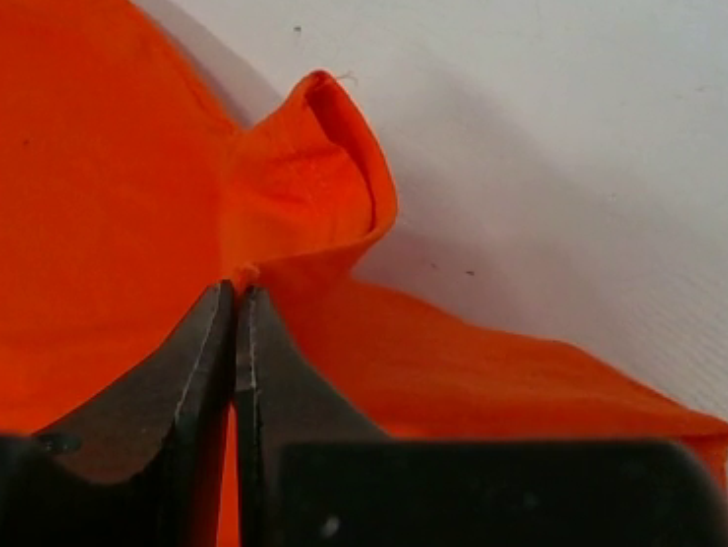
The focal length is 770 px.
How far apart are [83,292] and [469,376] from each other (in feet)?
0.711

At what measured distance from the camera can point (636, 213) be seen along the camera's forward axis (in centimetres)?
28.4

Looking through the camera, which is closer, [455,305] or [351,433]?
[351,433]

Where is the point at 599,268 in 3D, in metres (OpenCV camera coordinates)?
(0.082, -0.002, 0.285)

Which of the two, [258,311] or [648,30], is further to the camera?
[648,30]

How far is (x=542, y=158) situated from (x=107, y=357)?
0.227 metres

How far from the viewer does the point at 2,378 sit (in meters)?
0.407

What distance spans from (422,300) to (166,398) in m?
0.228

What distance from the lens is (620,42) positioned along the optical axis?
298 millimetres

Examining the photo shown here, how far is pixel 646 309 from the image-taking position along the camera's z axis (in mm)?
276

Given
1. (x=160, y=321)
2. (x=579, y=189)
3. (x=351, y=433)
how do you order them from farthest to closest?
(x=160, y=321) → (x=579, y=189) → (x=351, y=433)

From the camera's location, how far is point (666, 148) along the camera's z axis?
0.930 ft

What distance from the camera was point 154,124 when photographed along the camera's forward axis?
396mm

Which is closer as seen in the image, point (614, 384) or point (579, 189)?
point (614, 384)

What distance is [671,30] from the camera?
29.1 cm

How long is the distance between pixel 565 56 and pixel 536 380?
12.7cm

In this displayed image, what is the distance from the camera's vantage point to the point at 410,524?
33mm

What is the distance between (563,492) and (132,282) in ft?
1.207

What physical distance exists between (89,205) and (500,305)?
0.233 metres

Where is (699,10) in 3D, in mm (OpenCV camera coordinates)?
(121, -96, 288)

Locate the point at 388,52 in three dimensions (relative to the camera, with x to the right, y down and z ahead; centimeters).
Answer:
(1.1, -9.9, 34.3)

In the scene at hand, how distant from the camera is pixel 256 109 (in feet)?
1.213

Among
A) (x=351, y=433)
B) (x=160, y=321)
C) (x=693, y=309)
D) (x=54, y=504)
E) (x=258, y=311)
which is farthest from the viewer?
(x=160, y=321)
